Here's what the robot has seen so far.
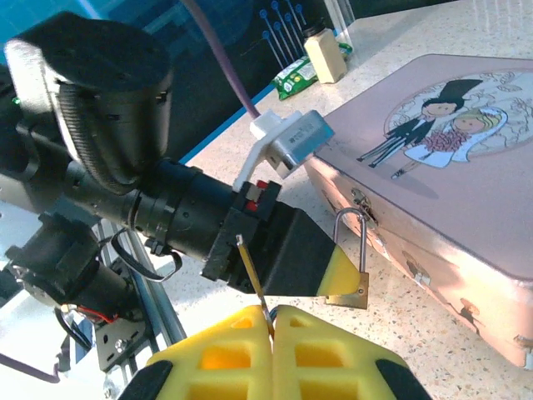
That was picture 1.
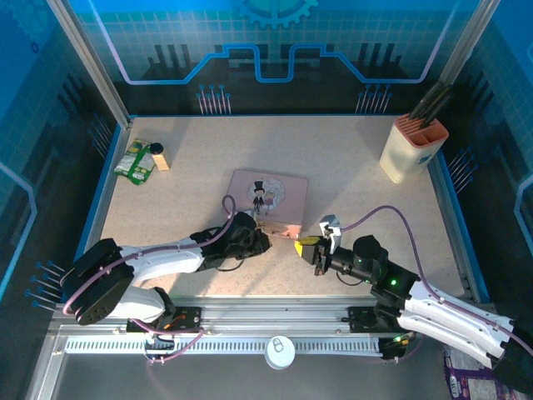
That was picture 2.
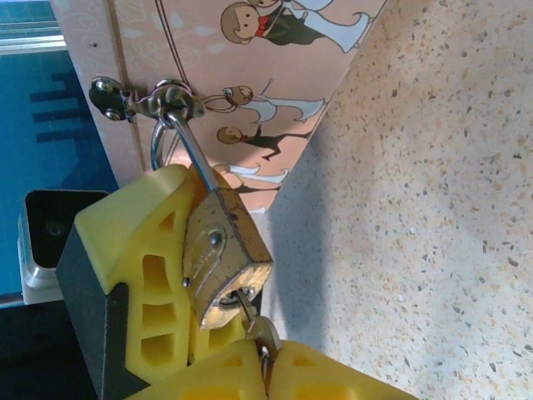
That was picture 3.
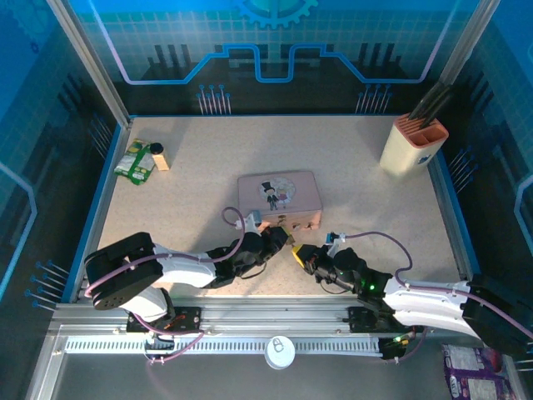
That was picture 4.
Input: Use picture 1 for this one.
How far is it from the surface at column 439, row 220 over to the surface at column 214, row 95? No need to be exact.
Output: 661 millimetres
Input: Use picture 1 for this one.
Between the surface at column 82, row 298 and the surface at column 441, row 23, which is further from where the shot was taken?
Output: the surface at column 441, row 23
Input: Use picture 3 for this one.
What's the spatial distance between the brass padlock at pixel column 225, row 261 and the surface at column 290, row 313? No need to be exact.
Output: 316 millimetres
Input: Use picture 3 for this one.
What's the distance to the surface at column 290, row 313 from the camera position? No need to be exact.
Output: 394 millimetres
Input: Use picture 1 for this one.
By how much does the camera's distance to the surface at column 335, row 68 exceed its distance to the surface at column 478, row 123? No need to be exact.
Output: 364 millimetres
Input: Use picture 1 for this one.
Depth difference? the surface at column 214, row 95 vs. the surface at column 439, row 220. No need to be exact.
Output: 566 millimetres
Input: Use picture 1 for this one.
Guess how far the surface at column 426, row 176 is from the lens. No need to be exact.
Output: 214 millimetres
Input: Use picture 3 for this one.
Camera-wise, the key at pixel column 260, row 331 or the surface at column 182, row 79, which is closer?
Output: the key at pixel column 260, row 331
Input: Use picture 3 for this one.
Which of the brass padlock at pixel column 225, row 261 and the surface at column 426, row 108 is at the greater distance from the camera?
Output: the surface at column 426, row 108
